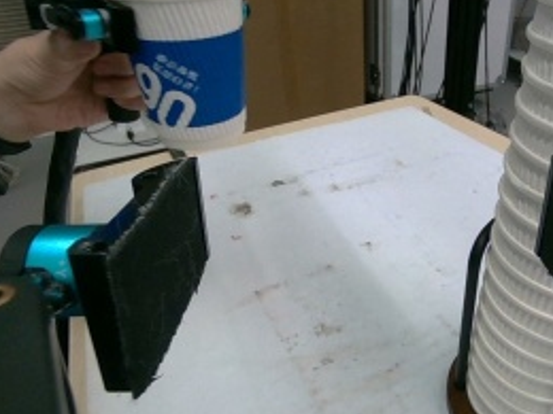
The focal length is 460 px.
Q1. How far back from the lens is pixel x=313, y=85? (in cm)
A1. About 211 cm.

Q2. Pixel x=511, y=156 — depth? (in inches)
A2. About 8 in.

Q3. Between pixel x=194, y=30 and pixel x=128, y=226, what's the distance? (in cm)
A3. About 20 cm.

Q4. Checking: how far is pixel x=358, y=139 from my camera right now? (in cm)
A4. About 67 cm.

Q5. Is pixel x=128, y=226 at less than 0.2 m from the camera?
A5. Yes.

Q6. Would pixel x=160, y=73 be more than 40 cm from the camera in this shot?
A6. No.

